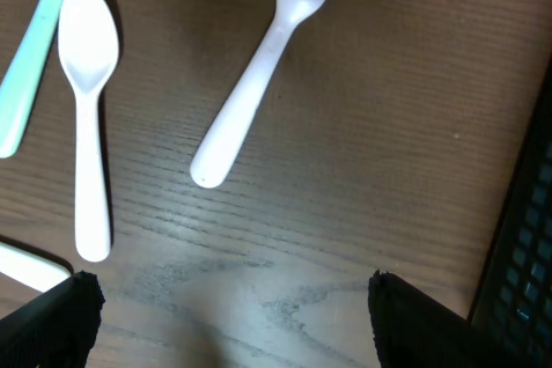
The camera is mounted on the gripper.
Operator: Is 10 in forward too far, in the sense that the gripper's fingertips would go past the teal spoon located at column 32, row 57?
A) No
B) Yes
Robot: B
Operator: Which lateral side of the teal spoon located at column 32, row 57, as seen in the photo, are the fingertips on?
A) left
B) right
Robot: B
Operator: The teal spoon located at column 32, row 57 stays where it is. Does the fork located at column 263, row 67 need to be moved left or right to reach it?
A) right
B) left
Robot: B
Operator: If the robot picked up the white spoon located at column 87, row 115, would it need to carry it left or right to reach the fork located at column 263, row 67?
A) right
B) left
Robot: A
